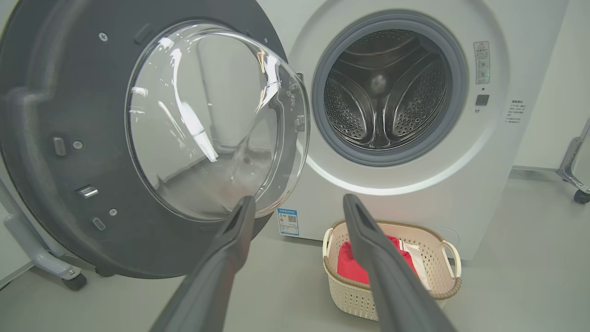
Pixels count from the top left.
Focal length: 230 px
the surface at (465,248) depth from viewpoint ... 63.5 cm.
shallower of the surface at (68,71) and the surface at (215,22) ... The surface at (68,71).
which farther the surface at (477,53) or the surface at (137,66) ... The surface at (477,53).
